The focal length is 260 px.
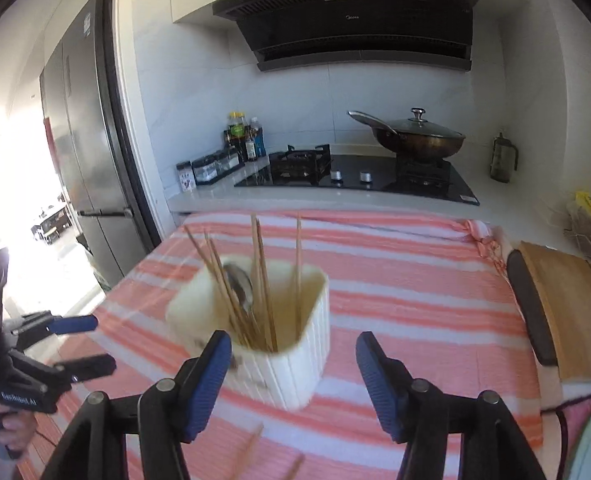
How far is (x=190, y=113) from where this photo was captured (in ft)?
2.87

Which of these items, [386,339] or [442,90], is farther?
[442,90]

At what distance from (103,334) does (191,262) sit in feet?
0.86

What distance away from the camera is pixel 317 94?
100.7 cm

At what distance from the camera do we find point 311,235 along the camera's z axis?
58.5 cm

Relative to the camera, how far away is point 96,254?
4.293 feet

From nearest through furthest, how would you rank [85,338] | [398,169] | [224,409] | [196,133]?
[224,409] → [85,338] → [398,169] → [196,133]

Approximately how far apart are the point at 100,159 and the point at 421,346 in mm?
1201

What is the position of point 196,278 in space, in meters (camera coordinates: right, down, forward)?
(-0.123, 0.047, 0.299)

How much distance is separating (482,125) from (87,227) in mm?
2118

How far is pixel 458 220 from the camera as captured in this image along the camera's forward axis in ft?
1.64

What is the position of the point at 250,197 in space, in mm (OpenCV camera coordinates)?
(-126, -121, 709)

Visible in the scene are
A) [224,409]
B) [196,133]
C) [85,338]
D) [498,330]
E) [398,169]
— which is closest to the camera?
[224,409]

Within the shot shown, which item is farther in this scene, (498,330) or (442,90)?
(442,90)

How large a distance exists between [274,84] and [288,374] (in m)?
1.20

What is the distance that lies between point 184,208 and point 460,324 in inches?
33.40

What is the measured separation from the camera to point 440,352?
0.938 feet

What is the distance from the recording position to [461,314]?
1.093 feet

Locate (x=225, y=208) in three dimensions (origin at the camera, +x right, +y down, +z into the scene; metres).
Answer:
(-0.206, -0.096, 0.738)

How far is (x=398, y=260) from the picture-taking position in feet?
1.56

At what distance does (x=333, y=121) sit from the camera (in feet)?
3.44

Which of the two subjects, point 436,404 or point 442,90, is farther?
point 442,90

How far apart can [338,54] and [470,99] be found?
56.3 centimetres
